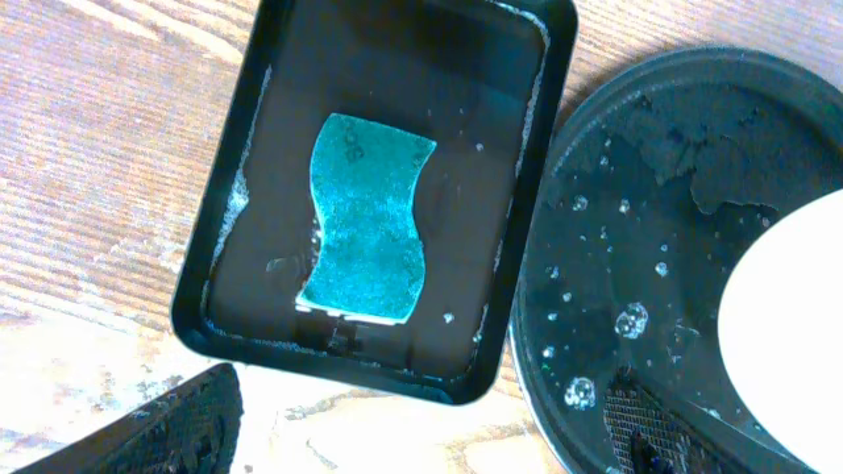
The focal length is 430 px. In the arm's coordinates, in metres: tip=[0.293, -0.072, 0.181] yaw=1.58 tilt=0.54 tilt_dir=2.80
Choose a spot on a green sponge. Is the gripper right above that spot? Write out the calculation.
Green sponge: at (364, 285)
Spot straight below the gripper: (366, 303)
Offset right in the image ≈ -0.002 m
Offset up in the image ≈ 0.012 m
Image right, in the arm's axes = (cos(yaw), sin(yaw)) = (cos(1.58), sin(1.58)) = (-0.009, 1.000)
Image up, in the arm's axes = (-sin(yaw), cos(yaw)) = (-1.000, -0.009)
Move = offset right × image right + offset up × image up = -0.002 × (-0.009, 1.000) + 0.012 × (-1.000, -0.009) = (-0.012, -0.002) m
Target = tip + move = (0.293, -0.072) + (-0.012, -0.002) = (0.281, -0.074) m
Distance to move = √((-0.012)² + (-0.002)²) = 0.012 m
Lined up (within 0.02 m)? 0.012 < 0.02, so yes
